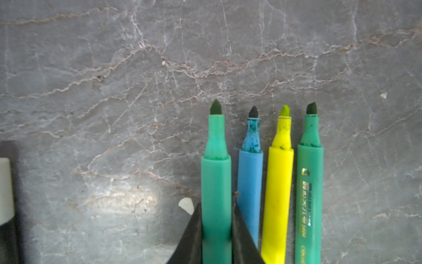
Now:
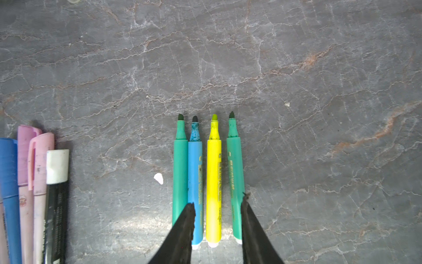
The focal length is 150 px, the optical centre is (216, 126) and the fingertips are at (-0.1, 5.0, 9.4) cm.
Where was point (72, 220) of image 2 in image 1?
out of view
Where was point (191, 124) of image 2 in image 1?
[247, 121]
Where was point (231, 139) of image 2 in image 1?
[312, 149]
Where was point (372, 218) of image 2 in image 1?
out of view
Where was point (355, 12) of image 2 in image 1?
out of view
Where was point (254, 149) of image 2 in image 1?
[331, 160]
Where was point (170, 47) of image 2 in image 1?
out of view
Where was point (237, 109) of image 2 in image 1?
[314, 97]
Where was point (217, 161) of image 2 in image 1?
[285, 186]
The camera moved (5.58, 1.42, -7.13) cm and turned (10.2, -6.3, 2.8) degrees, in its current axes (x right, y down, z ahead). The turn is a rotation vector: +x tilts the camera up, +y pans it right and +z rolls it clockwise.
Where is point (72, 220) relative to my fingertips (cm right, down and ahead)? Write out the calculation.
In image 1: out of view, so can't triangulate
Depth: about 15.7 cm
Right of the camera: about -15.1 cm
Down from the camera: about 9.2 cm
From the fingertips = (right, down, depth) - fingertips = (-15.1, 9.2, 15.7) - (-0.1, 5.0, 9.4) = (-15.0, 4.2, 6.3) cm
Would closing now pinch that exact spot? no
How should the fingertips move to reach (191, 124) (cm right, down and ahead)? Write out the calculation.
In image 1: (247, 121)
Lens distortion: small
With the camera's turn undone = (247, 121) rotated by (-10.2, 6.3, -2.8) degrees = (265, 146)
Shift in x = 265 - 191 = 74 px
Pixels from centre = 265 - 216 = 49 px
Depth = (focal length * move right - pixels from centre * move ahead) / shift = (150 * 5.58 - 49 * (-7.13)) / 74 = (837 - (-349.37)) / 74 = 1186.37 / 74 = 16.0 cm
Right of the camera = (x - centre x) * depth / focal length = (191 - 216) * 16.0 / 150 = -2.7 cm
Down from the camera = (y - centre y) * depth / focal length = (124 - 126) * 16.0 / 150 = -0.2 cm
From the fingertips = (right, down, depth) - fingertips = (-2.7, -0.2, 16.0) - (-0.1, 5.0, 9.4) = (-2.6, -5.2, 6.6) cm
Would closing now pinch that exact spot? no
